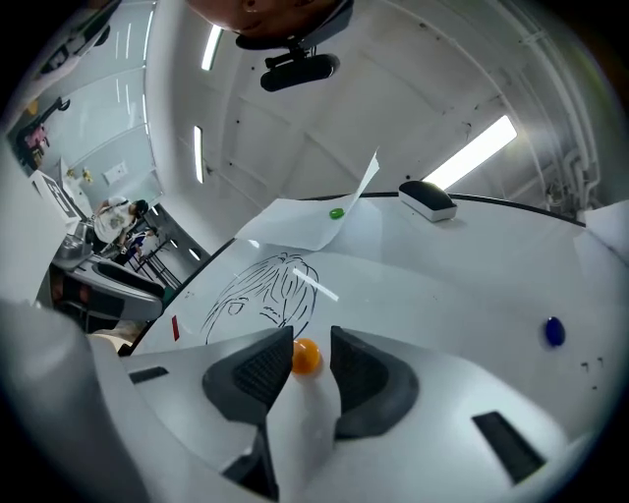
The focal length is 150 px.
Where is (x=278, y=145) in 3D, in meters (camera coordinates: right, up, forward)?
(-0.635, 1.951, 2.295)

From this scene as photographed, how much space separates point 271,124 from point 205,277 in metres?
2.93

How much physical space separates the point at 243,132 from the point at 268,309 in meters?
3.54

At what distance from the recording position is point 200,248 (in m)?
3.66

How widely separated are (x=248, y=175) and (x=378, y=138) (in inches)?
110.28

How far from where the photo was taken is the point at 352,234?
0.23 m

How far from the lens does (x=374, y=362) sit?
57mm

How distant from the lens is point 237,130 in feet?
7.51

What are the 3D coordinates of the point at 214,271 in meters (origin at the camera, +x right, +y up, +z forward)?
(-0.199, -0.036, 0.265)

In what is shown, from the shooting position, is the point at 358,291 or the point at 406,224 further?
the point at 406,224

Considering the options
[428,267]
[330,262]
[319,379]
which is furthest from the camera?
[330,262]

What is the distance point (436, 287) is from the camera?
0.12 metres

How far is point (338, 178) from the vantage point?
7.468 ft

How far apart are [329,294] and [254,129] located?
10.923 feet

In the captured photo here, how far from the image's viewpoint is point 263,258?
0.805 ft

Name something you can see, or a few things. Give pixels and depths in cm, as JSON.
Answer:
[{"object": "board eraser", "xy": [428, 199], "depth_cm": 19.7}, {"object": "green magnet", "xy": [336, 213], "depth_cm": 28.5}]

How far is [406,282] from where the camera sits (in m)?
0.14

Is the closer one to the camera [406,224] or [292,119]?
[406,224]
